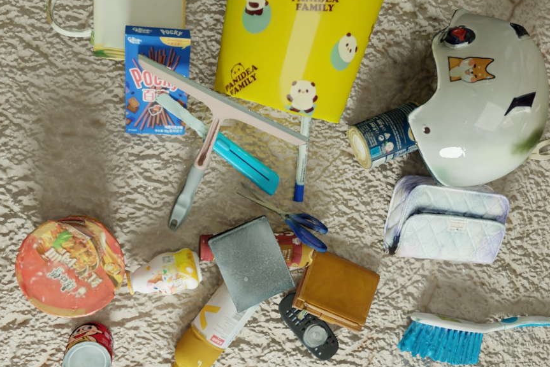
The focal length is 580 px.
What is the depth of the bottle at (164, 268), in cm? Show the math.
Edges: (127, 283), (200, 267)
Actual span across the view ~ 11.2 cm
Apparent span = sqrt((200 - 127)**2 + (283 - 267)**2) = 75 px
Distance = focal length * actual span / apparent span = 580 * 11.2 / 75 = 86.6 cm
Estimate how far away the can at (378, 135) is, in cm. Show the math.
Edges: (346, 134), (417, 106)
Actual span across the view ~ 12.0 cm
Apparent span = sqrt((417 - 346)**2 + (134 - 106)**2) = 76 px
Distance = focal length * actual span / apparent span = 580 * 12.0 / 76 = 91.6 cm
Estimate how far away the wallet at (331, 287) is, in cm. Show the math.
Edges: (301, 275), (370, 306)
Actual span across the view ~ 12.3 cm
Apparent span = sqrt((370 - 301)**2 + (306 - 275)**2) = 76 px
Distance = focal length * actual span / apparent span = 580 * 12.3 / 76 = 93.9 cm
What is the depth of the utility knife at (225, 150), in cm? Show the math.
Edges: (155, 98), (277, 187)
Actual span across the view ~ 22.2 cm
Apparent span = sqrt((277 - 155)**2 + (187 - 98)**2) = 151 px
Distance = focal length * actual span / apparent span = 580 * 22.2 / 151 = 85.3 cm
